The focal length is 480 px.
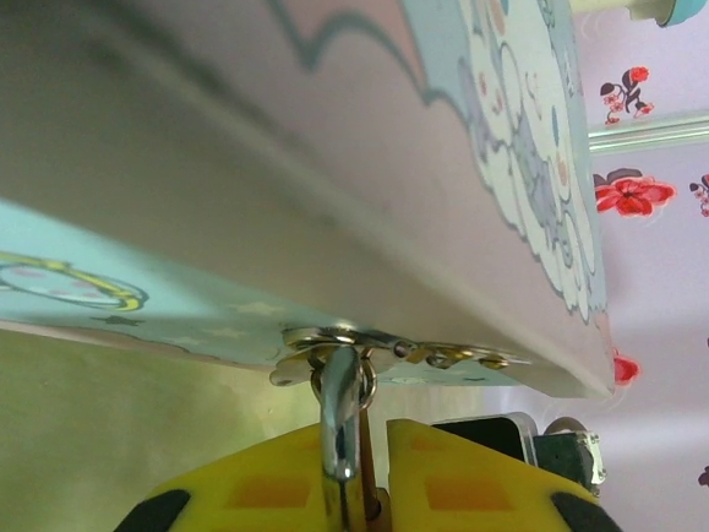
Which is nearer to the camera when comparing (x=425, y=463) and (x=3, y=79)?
(x=3, y=79)

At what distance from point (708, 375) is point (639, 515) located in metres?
0.192

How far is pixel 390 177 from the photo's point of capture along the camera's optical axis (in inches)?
1.81

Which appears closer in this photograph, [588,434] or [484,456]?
[484,456]

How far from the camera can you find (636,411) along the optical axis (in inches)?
23.66

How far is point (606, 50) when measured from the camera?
0.625 metres

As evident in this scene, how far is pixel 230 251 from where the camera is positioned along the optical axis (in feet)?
0.151

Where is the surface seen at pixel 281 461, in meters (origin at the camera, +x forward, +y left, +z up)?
(0.071, 0.011, -0.029)

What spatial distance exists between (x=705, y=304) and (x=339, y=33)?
0.747 meters

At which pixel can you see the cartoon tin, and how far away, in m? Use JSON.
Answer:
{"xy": [341, 147], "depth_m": 0.042}

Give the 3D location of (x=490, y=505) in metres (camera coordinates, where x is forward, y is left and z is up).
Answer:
(0.064, -0.018, -0.032)

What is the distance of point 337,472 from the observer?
0.061 m

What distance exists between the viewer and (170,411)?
0.118 m

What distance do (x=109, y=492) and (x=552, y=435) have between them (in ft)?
0.504

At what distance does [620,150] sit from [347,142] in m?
0.842

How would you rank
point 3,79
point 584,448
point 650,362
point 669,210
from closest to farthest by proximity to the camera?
point 3,79 → point 584,448 → point 650,362 → point 669,210

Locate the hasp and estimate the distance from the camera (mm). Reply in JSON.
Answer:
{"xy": [383, 351], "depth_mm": 77}

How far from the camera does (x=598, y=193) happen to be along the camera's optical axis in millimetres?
737

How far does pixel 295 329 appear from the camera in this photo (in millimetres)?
73
